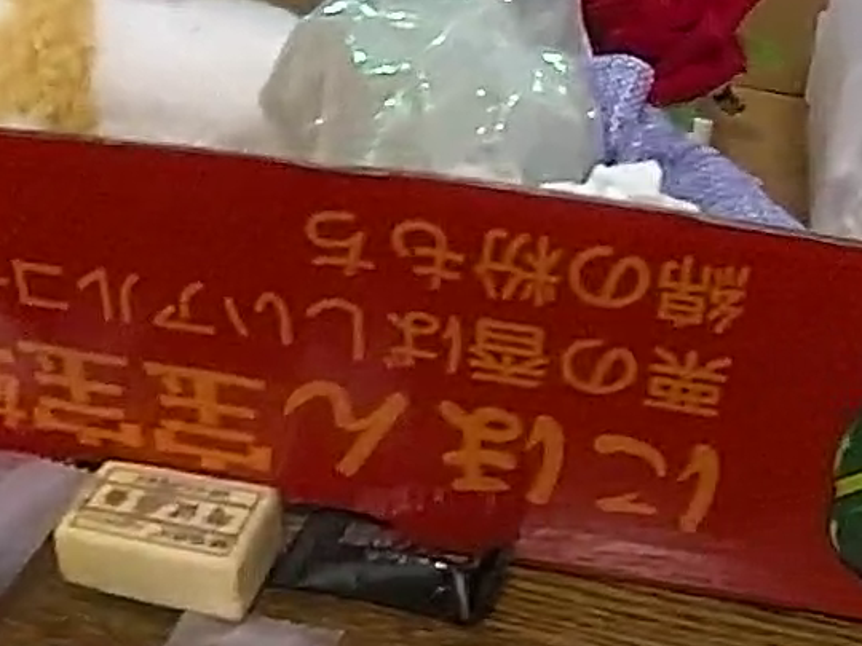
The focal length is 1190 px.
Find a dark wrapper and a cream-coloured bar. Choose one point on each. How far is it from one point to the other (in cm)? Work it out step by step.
Dark wrapper: pixel (398, 567), depth ≈ 18.4 cm
Cream-coloured bar: pixel (170, 559), depth ≈ 17.7 cm
Difference in the image plane ≈ 3.5 cm
Depth difference = 18.4 − 17.7 = 0.7 cm
Total distance = √(difference in the image plane² + depth difference²) = √(3.5² + 0.7²) = 3.6 cm
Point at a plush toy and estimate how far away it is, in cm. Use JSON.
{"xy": [31, 48], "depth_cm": 24.2}
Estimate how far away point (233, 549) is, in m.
0.178
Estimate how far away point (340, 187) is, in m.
0.152
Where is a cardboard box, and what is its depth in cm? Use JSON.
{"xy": [525, 423], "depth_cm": 17.0}
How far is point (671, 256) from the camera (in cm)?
14.7
